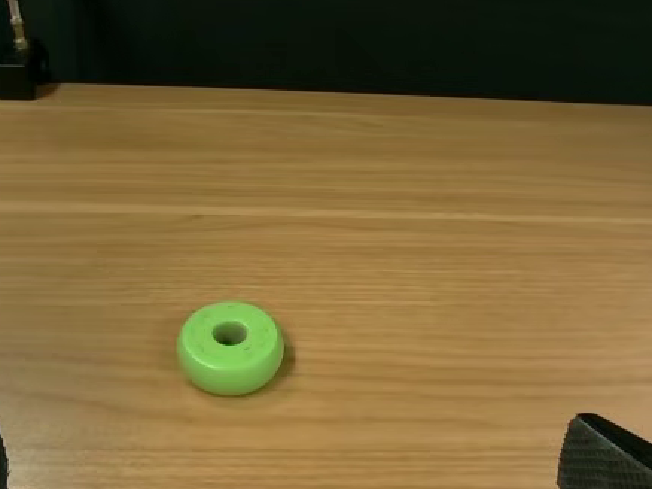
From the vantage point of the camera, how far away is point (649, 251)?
41.7cm

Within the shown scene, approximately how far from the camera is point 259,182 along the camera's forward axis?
0.443 meters

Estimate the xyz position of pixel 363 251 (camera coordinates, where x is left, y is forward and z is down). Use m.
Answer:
(-0.024, 0.385, 0.004)

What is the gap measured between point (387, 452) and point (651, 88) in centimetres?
61.3

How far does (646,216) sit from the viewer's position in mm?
455

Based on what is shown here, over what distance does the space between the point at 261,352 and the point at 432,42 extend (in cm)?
48.7

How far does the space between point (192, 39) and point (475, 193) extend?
0.374m

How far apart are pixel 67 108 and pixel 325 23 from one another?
0.290m

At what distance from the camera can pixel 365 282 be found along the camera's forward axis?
35.9cm

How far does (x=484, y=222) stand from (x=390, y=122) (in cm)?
16.7

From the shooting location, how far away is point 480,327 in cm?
33.8

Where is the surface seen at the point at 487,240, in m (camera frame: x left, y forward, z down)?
(-0.110, 0.409, -0.003)

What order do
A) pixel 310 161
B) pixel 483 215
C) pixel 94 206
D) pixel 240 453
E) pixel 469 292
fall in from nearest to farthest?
pixel 240 453
pixel 469 292
pixel 94 206
pixel 483 215
pixel 310 161

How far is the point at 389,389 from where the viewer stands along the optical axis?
0.294 meters

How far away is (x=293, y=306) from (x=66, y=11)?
0.491 metres

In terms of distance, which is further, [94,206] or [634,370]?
[94,206]

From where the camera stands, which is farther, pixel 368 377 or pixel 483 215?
pixel 483 215

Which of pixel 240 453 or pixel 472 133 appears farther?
pixel 472 133

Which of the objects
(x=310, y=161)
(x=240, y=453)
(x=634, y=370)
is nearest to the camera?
(x=240, y=453)

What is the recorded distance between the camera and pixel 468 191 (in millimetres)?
461

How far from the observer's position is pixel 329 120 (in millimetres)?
545

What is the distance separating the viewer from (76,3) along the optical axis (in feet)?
2.015

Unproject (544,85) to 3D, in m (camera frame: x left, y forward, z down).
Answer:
(-0.250, 0.684, -0.183)
